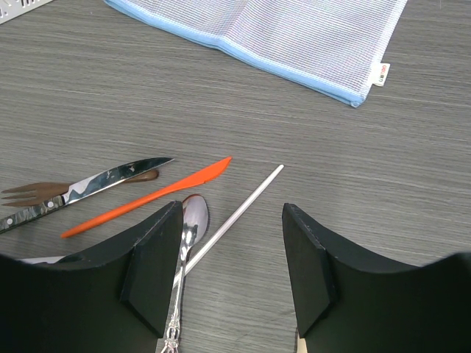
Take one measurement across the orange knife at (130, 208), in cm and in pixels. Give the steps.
Real size ≈ 17.7 cm
Opposite edges: (68, 237), (228, 164)
Size in pixels = √((228 - 68)² + (237 - 164)²) = 176 px
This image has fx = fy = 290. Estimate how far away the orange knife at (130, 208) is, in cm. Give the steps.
Distance from the camera = focal length · real size / size in pixels = 290 · 17.7 / 176 = 29.2 cm
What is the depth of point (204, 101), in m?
0.311
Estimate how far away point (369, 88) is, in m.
0.301
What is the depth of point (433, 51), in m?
0.305
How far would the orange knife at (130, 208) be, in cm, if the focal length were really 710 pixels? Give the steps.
Distance from the camera = focal length · real size / size in pixels = 710 · 17.7 / 176 = 71.4 cm
